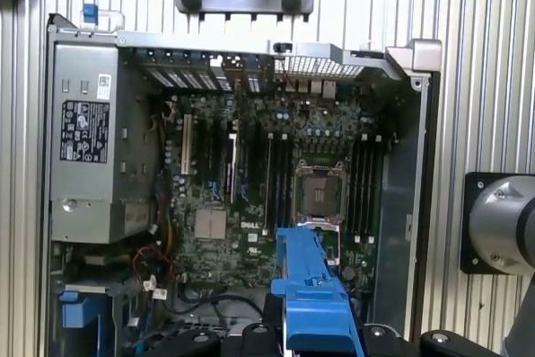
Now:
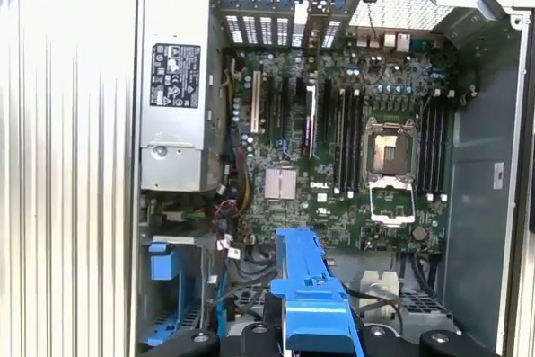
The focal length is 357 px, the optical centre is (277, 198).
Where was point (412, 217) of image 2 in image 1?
[337, 259]
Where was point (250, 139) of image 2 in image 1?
[182, 180]
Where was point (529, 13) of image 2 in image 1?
[428, 75]
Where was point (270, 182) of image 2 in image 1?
[201, 222]
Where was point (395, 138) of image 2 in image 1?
[324, 180]
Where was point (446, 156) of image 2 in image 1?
[375, 198]
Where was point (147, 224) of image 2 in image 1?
[62, 272]
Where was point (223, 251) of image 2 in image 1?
[147, 293]
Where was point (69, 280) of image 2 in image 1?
[5, 314]
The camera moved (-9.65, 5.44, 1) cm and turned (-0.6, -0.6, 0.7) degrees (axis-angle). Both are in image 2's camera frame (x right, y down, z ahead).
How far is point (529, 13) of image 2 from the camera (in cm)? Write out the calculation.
Match in image 1: (428, 75)
Lens distortion: small
Without the rotation = (428, 75) rotated by (0.6, 0.6, -0.7) degrees = (431, 68)
Parallax in x = 431 − 529 = -98 px
Pixels from centre = 431 − 277 = 154 px
Depth = (focal length × move right − pixels from centre × move ahead) / parallax = (357 × (-9.65) − 154 × 1) / (-98) = (-3445.05 − 154) / (-98) = -3599.05 / (-98) = 36.7 cm
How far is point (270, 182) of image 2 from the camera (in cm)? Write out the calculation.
Match in image 1: (201, 222)
Lens distortion: small
Without the rotation = (201, 222) rotated by (0.6, 0.6, -0.7) degrees = (205, 219)
Parallax in x = 205 − 270 = -65 px
Pixels from centre = 205 − 277 = -72 px
Depth = (focal length × move right − pixels from centre × move ahead) / parallax = (357 × (-9.65) − (-72) × 1) / (-65) = (-3445.05 − (-72)) / (-65) = -3373.05 / (-65) = 51.9 cm
